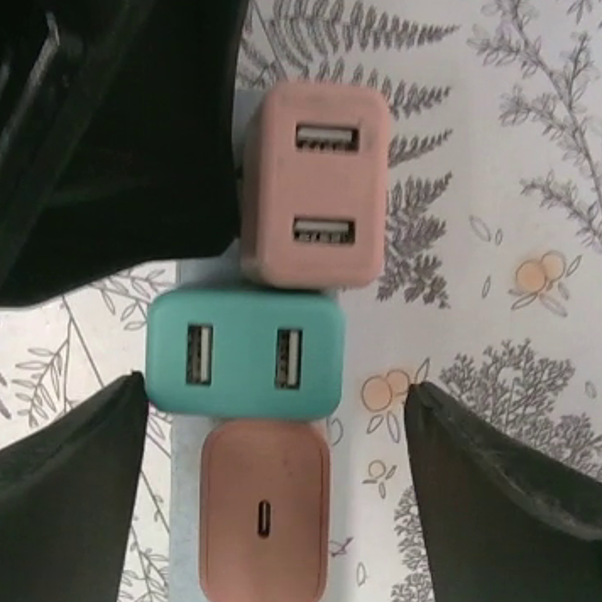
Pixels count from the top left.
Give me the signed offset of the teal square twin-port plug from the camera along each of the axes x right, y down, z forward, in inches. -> (-0.3, 0.4, 5.2)
